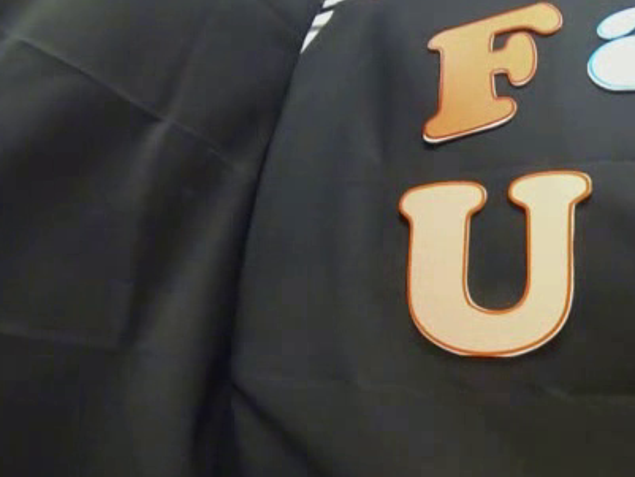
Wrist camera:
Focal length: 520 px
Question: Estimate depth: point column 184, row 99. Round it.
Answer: The camera is 96 cm from point column 184, row 99.

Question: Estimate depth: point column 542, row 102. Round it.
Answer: The camera is 81 cm from point column 542, row 102.

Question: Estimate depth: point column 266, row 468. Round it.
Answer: The camera is 84 cm from point column 266, row 468.

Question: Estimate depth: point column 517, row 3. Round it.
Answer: The camera is 97 cm from point column 517, row 3.

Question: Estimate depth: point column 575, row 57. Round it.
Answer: The camera is 81 cm from point column 575, row 57.

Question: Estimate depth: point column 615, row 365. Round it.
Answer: The camera is 58 cm from point column 615, row 365.

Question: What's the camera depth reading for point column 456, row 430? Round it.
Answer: Maybe 71 cm.

